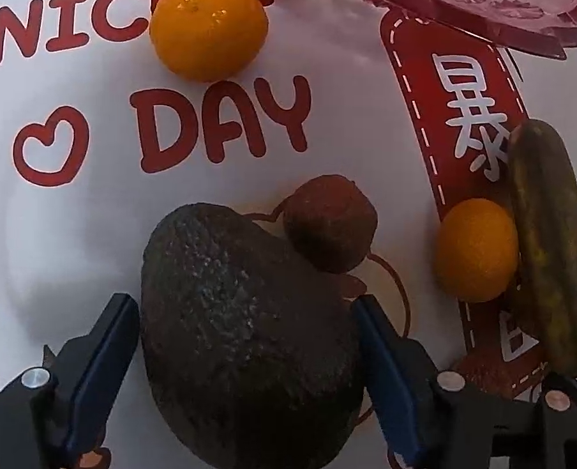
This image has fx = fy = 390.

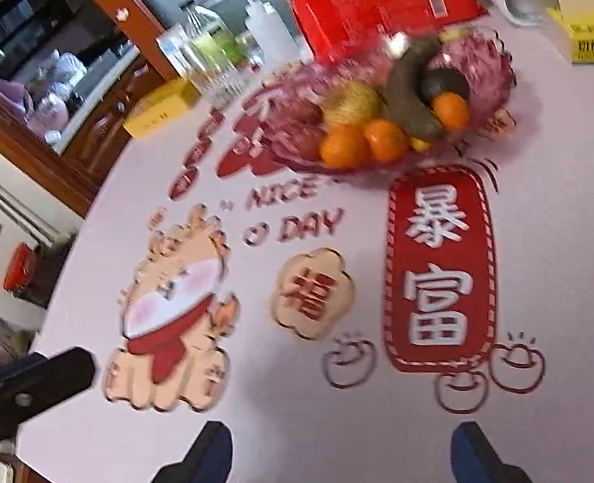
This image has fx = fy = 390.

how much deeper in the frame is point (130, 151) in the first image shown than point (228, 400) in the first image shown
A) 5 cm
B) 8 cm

A) 5 cm

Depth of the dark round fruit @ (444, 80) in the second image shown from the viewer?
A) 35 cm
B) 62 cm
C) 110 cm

A) 35 cm

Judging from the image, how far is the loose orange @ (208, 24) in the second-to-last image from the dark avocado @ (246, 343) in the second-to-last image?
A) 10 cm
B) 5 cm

A) 10 cm

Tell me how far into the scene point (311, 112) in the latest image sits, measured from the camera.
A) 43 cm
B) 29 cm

A) 43 cm

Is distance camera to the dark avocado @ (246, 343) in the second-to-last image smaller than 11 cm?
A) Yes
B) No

A) Yes

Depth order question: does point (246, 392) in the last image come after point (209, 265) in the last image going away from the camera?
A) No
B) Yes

A) No

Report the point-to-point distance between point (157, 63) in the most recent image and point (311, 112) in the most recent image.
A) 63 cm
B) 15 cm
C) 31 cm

A) 63 cm

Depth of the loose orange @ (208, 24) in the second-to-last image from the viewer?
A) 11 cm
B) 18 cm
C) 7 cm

A) 11 cm

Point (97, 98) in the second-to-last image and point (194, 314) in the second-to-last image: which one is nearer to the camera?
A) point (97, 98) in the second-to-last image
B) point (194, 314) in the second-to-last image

B) point (194, 314) in the second-to-last image

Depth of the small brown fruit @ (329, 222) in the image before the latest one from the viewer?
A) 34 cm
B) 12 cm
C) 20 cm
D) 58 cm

B) 12 cm

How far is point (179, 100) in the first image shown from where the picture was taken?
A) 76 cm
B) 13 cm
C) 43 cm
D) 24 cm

B) 13 cm

